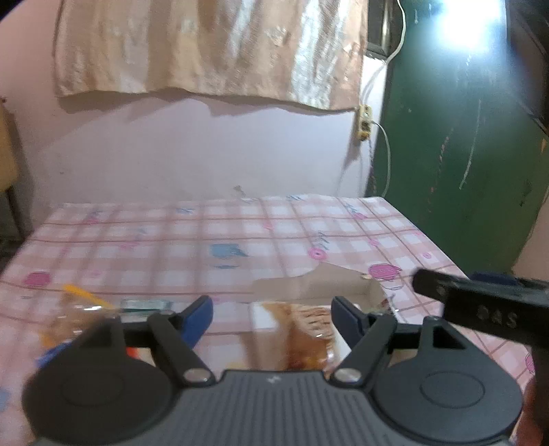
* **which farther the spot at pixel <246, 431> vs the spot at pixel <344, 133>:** spot at pixel <344, 133>
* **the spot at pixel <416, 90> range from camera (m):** 0.737
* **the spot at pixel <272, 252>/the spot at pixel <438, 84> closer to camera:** spot at pixel <272, 252>
